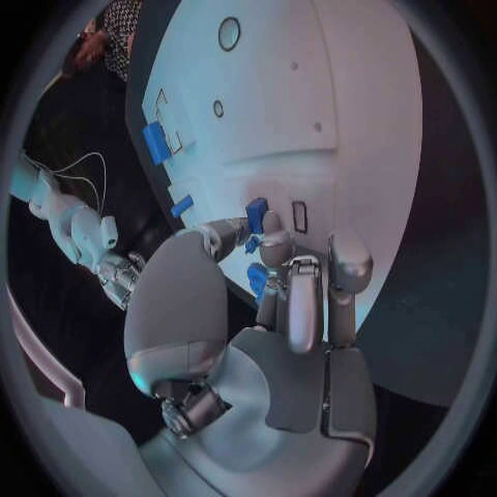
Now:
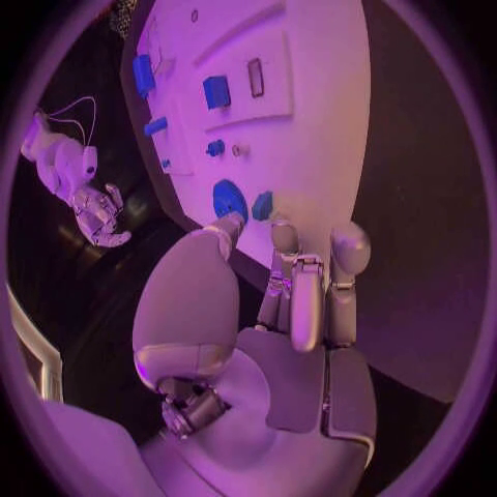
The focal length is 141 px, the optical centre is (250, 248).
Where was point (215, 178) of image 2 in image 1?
[248, 258]
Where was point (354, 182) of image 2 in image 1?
[373, 294]
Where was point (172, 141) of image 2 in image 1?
[197, 215]
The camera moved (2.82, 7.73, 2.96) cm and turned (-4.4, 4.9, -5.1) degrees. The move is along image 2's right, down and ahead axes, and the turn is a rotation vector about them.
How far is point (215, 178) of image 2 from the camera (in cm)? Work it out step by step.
In image 1: (248, 258)
Lens distortion: too large to triangulate
Depth by eye ≈ 19.5 cm
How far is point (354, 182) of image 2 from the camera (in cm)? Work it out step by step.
In image 1: (373, 294)
Lens distortion: too large to triangulate
Depth by eye ≈ 8.4 cm
